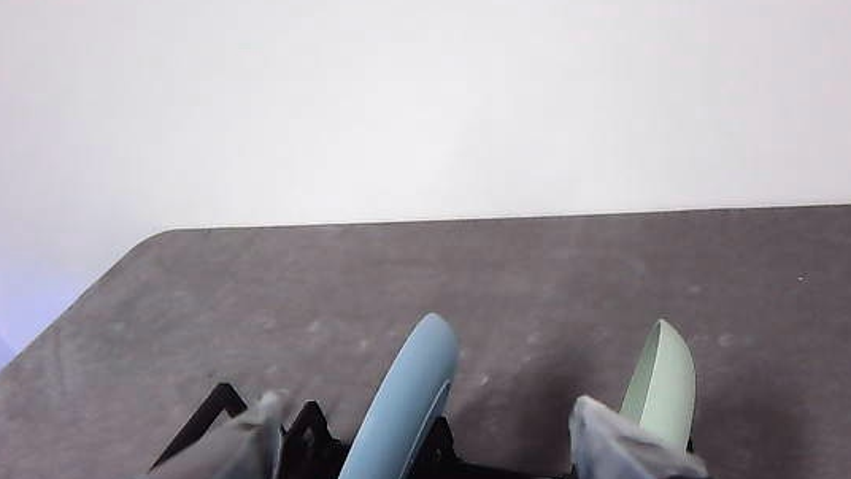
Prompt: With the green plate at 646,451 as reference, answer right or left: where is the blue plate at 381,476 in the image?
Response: left

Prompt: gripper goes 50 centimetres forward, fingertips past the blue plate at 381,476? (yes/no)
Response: Yes.

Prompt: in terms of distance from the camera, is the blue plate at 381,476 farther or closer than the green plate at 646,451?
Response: farther

